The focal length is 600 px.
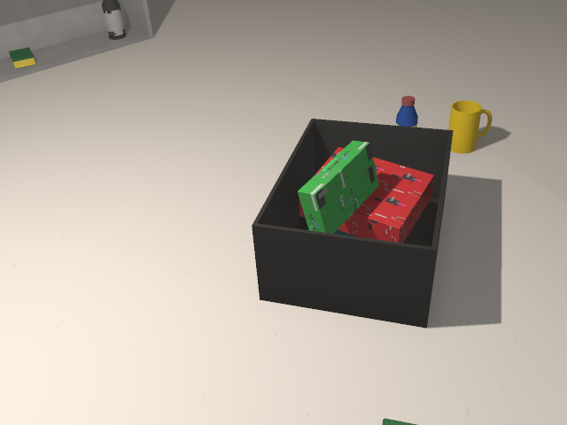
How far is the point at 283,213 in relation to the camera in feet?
3.769

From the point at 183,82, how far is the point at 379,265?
1.198 m

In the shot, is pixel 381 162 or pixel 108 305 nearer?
pixel 108 305

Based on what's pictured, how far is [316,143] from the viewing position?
4.364 feet

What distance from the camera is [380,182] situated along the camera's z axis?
1.171 meters

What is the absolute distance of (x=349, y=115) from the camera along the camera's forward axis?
1.684 metres

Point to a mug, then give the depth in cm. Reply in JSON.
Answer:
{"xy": [466, 126], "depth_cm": 143.5}

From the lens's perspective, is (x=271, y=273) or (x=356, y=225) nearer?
(x=271, y=273)

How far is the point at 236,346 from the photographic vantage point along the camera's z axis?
1.006 meters

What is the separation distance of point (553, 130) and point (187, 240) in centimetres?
98.5

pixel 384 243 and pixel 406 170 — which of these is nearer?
pixel 384 243

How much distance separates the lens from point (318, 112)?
1.713m

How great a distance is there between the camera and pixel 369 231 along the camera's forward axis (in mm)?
1121

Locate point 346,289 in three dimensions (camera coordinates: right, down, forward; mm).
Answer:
(108, 130, 1017)

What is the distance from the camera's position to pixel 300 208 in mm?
1187

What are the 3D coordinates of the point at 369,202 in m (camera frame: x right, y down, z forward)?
(0.163, -0.019, 1.131)

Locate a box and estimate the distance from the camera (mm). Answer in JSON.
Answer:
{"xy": [339, 188], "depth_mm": 1050}

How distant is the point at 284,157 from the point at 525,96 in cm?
74.7

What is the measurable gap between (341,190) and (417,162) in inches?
11.92
